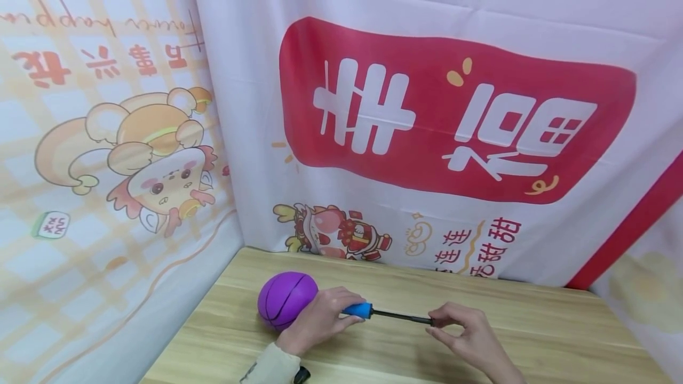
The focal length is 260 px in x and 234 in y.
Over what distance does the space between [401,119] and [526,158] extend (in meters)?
0.269

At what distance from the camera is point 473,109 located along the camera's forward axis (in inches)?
18.86

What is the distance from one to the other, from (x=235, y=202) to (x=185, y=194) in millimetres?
150

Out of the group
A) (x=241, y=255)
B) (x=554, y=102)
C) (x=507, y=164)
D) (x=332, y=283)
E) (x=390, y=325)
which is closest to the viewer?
(x=554, y=102)

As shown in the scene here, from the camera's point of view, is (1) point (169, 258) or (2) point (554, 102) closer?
(2) point (554, 102)

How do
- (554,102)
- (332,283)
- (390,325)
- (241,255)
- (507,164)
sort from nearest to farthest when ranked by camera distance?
(554,102)
(507,164)
(390,325)
(332,283)
(241,255)

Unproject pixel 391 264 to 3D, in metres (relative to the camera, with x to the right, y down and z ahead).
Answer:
(0.134, 0.241, 0.762)

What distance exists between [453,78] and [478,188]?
0.273 metres

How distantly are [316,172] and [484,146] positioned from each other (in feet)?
1.203

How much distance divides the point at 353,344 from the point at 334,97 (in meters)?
0.567

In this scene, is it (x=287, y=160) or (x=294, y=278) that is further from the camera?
(x=287, y=160)

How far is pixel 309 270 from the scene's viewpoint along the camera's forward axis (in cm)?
72.1

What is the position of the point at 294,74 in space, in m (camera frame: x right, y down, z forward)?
(-0.102, -0.253, 0.498)

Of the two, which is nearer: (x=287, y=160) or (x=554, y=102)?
(x=554, y=102)

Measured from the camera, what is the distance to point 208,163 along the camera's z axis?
58.8 cm

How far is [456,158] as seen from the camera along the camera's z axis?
534mm

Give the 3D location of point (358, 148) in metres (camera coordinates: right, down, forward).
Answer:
(0.024, -0.101, 0.544)

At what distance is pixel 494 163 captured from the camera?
1.720 feet

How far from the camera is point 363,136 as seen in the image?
52.9cm

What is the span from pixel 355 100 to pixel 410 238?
0.407m

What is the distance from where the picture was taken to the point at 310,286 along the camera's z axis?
0.546m

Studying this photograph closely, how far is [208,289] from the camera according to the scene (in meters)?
0.677

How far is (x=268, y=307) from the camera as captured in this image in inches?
19.90
